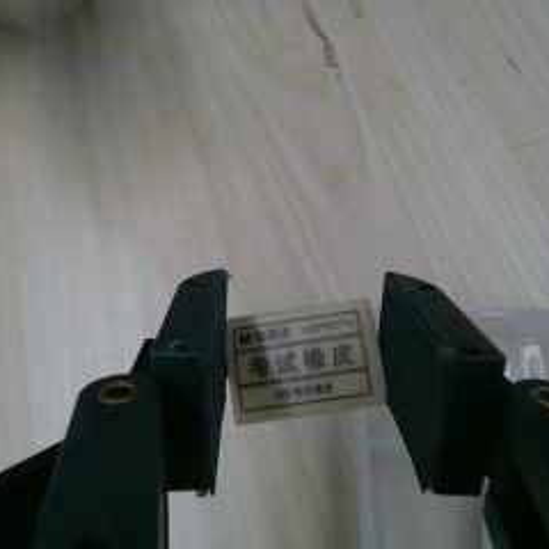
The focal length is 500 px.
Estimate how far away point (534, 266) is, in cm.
19.3
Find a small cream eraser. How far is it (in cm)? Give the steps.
Location: (300, 351)
Edge pixels: (296, 309), (311, 413)
Size in the image = √((311 - 296)² + (413 - 309)²) = 105 px
Real size ≈ 1.8 cm
Depth = focal length · real size / size in the image = 500 · 1.8 / 105 = 8.6 cm
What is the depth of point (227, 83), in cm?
23.9
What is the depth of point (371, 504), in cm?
16.0
